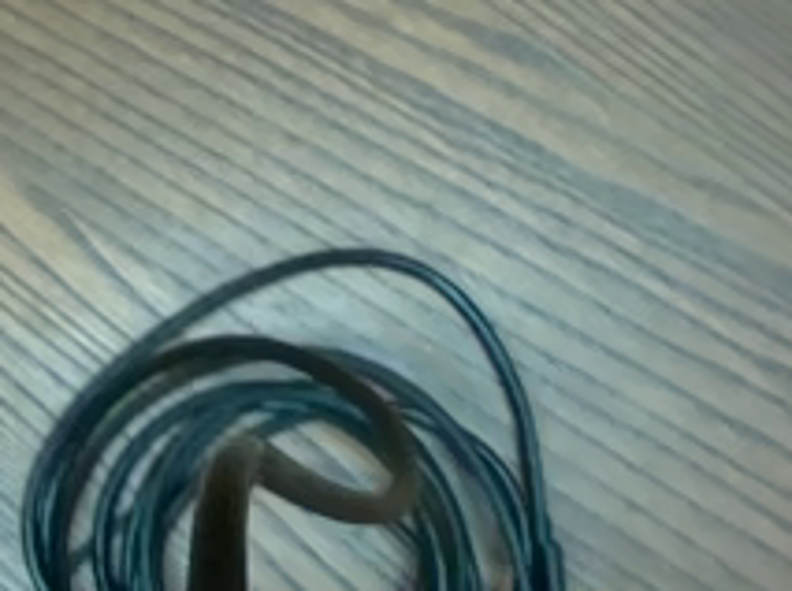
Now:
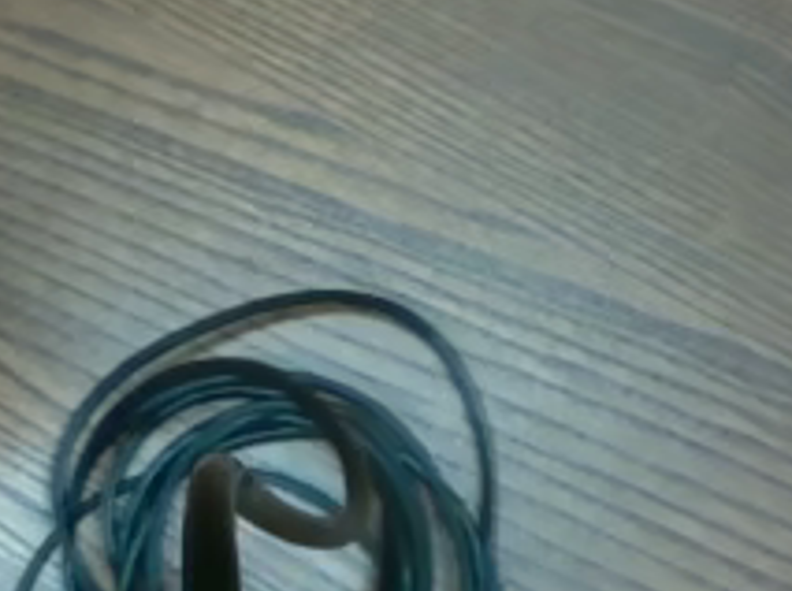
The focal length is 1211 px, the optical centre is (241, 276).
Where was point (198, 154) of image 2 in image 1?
[384, 72]
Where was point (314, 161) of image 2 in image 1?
[518, 96]
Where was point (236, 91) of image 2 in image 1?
[436, 1]
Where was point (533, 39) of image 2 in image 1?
out of view
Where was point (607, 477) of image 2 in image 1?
out of view
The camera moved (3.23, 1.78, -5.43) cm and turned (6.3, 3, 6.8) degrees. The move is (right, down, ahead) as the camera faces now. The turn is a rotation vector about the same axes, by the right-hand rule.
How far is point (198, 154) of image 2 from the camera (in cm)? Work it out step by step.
Match in image 1: (384, 72)
Lens distortion: small
Without the rotation = (384, 72) rotated by (-6.3, -3, -6.8) degrees = (302, 196)
Shift in x = 302 - 198 = 104 px
Pixels from centre = 302 - 241 = 61 px
Depth = (focal length * move right - pixels from centre * move ahead) / shift = (1211 * 3.23 - 61 * (-5.43)) / 104 = (3911.53 - (-331.23)) / 104 = 4242.76 / 104 = 40.8 cm
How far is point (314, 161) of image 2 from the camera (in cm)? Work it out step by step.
Match in image 1: (518, 96)
Lens distortion: small
Without the rotation = (518, 96) rotated by (-6.3, -3, -6.8) degrees = (434, 204)
Shift in x = 434 - 314 = 120 px
Pixels from centre = 434 - 241 = 193 px
Depth = (focal length * move right - pixels from centre * move ahead) / shift = (1211 * 3.23 - 193 * (-5.43)) / 120 = (3911.53 - (-1047.99)) / 120 = 4959.52 / 120 = 41.3 cm
